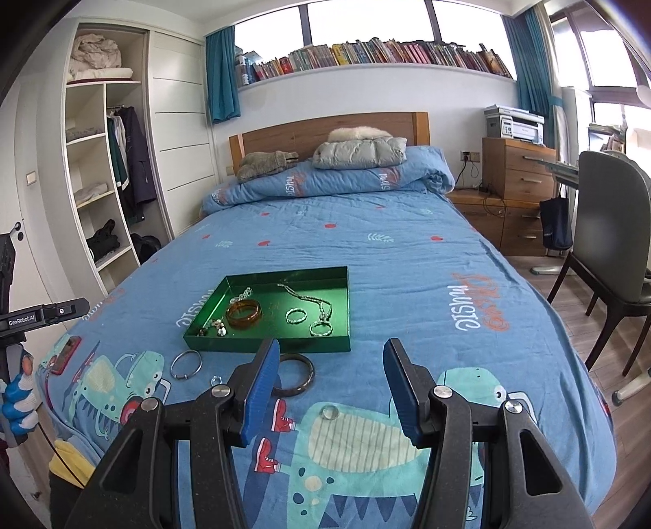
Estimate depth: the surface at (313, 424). It's 27.9 cm away.
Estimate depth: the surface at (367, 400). It's 29.8 cm away.
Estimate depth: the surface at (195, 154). It's 163.4 cm away.
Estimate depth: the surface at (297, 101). It's 158.3 cm away.
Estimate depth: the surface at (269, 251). It's 77.3 cm away.
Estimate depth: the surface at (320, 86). It's 150.7 cm away.
